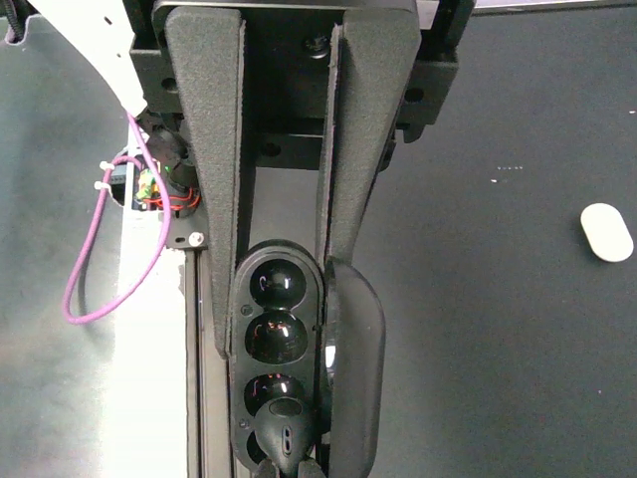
What's the range from the camera to point <436, 226> in centimetres? 50.7 cm
need distance point <305, 335> to point <436, 226>
Give it in centimetres. 41.2 cm
Which sits closer to the camera, point <506, 143> or point <425, 60>, in this frame? Point <425, 60>
How much larger is the depth of point <581, 266> than that of point <409, 414> in centimetres? 8.1 cm
What's the z-distance of point <361, 31> from the camera in centimetres? 11.9 cm
So how far away from us is point <305, 335> in this picture in centimetres? 12.1 cm
Point <361, 31> from point <409, 414>, distance in centimetres? 38.5 cm
